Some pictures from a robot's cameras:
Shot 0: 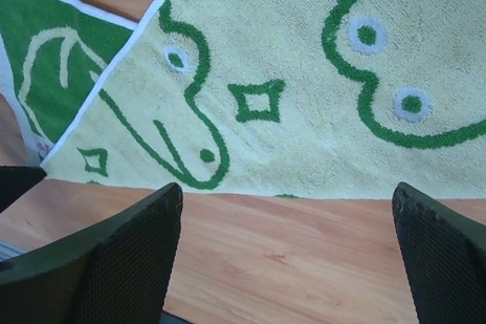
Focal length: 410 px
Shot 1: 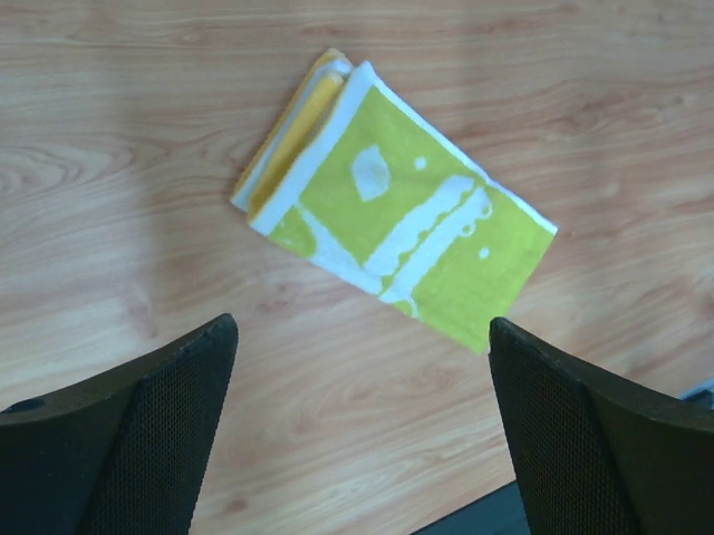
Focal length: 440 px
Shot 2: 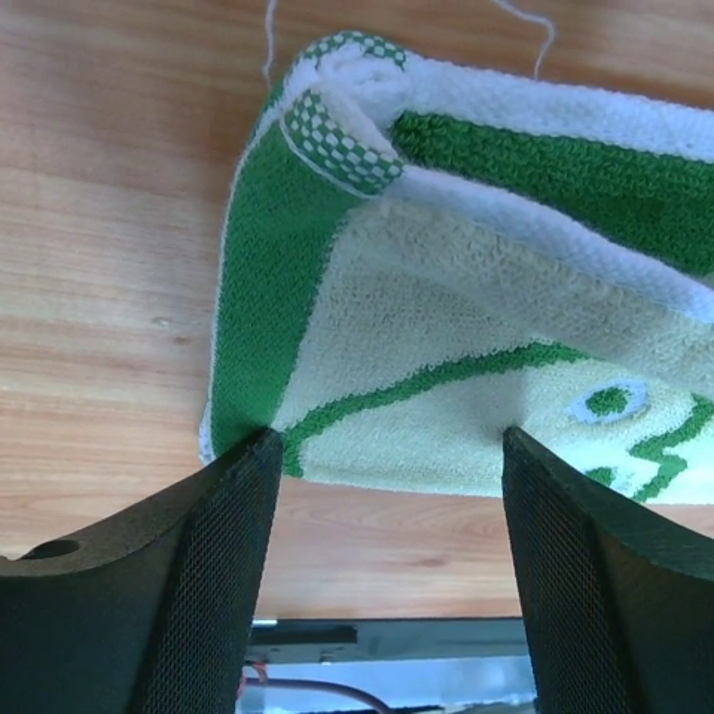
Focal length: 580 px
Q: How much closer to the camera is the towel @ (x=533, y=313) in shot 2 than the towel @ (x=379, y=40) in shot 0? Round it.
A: 4 inches.
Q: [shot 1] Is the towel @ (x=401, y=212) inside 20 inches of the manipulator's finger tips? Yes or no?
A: Yes.
